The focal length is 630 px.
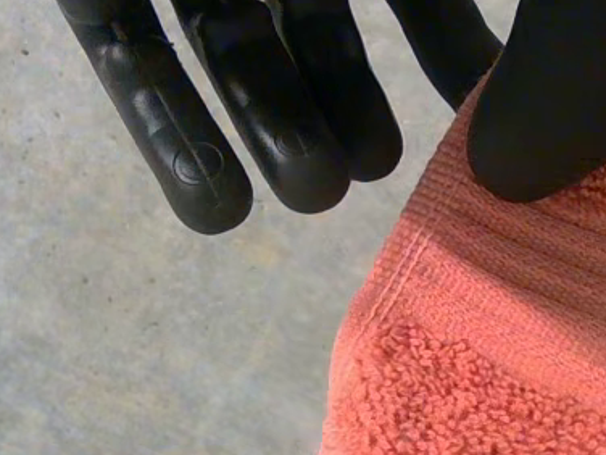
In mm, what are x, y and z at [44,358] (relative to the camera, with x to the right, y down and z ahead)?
(-203, 104, 527)

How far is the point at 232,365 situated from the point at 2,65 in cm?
29.1

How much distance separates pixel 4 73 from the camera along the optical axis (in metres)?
0.502

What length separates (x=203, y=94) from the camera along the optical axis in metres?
0.507

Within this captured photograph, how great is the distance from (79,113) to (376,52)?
236 mm

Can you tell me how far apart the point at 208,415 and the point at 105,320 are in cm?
11.4

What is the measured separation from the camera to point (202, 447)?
53.7cm

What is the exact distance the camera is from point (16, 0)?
49.7cm

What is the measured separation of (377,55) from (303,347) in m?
0.246

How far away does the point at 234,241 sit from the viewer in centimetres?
51.8

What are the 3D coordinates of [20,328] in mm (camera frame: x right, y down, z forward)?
(-220, 79, 524)

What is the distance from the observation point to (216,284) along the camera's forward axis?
0.522 meters

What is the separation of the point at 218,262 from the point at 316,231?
8.2 cm

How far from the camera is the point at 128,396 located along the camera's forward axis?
0.531 metres

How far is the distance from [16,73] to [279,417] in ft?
1.114

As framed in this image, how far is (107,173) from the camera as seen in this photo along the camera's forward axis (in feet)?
1.677

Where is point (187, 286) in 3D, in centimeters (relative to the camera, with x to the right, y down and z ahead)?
(-9.1, 4.7, 52.2)

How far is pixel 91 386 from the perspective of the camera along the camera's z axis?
530 millimetres
